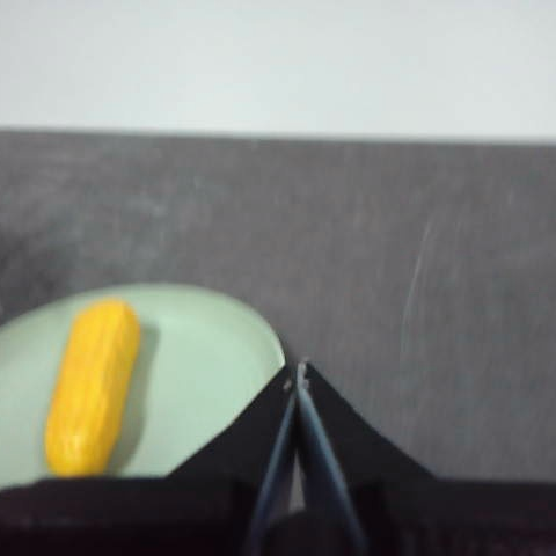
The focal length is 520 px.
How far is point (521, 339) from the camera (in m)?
0.366
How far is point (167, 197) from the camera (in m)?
0.589
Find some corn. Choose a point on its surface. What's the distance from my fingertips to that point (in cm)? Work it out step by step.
Where the fingertips would meet: at (297, 377), depth: about 13.4 cm
Corn: at (83, 422), depth: about 26.3 cm
Forward = object depth - fingertip depth = 26.3 - 13.4 = 12.9 cm
Right of the fingertips: about -10.7 cm
Down from the fingertips: about 4.7 cm
Straight-line distance = sqrt(forward^2 + right^2 + down^2) = sqrt(12.9^2 + (-10.7)^2 + 4.7^2) = 17.4 cm
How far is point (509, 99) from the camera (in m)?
0.710
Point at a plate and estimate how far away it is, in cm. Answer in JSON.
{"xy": [210, 352], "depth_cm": 35.1}
